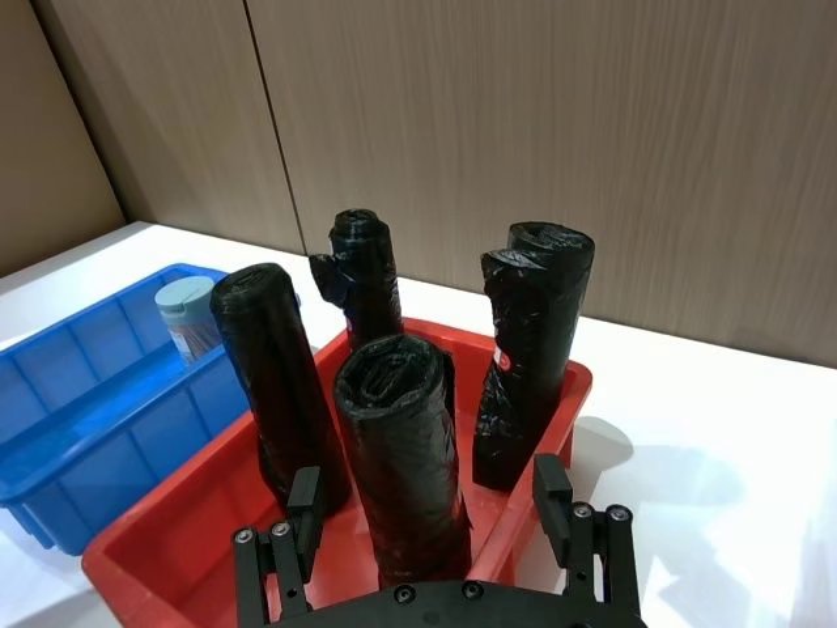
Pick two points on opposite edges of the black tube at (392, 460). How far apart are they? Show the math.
Physical span ≈ 4.2 cm
Endpoints: (350, 465), (457, 454)
Apparent span = sqrt((457 - 350)^2 + (465 - 454)^2) = 108 px
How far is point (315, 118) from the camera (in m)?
0.55
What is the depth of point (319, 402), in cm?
29.3
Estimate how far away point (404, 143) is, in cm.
50.6
